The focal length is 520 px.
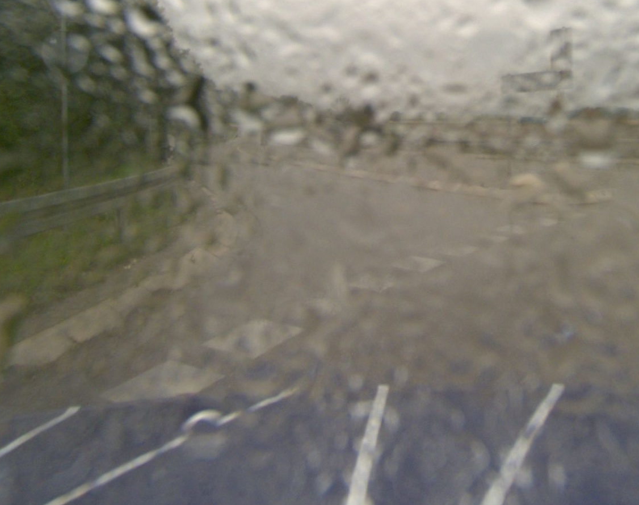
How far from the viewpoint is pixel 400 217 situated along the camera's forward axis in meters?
9.49

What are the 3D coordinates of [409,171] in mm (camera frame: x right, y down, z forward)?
(2847, -2476, 15753)

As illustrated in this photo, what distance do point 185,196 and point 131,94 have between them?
3138 cm

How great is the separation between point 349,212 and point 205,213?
2725mm

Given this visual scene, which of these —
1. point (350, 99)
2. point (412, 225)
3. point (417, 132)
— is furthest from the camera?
point (350, 99)

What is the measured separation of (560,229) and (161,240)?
586 centimetres

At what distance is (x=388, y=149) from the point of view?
3326 centimetres

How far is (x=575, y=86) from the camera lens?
10345 millimetres

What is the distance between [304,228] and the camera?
881 cm

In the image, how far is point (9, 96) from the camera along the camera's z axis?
642 inches

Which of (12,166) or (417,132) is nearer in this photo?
(12,166)

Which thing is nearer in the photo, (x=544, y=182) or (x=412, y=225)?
(x=412, y=225)

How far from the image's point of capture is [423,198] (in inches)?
498

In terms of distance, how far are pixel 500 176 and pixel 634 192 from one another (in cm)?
373

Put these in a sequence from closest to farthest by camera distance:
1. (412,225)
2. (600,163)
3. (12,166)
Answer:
(412,225) → (12,166) → (600,163)

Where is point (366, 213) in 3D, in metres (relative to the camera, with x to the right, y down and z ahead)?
(0.96, -0.75, 10.01)

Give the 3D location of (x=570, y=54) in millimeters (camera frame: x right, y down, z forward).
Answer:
(5495, -4179, 10066)

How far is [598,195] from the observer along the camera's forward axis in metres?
9.63

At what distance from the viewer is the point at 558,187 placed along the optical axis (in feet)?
35.8

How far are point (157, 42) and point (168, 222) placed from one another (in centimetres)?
3389

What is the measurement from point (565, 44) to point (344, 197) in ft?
20.2

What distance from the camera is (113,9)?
93.7 ft

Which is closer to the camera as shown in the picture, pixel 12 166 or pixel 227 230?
pixel 227 230
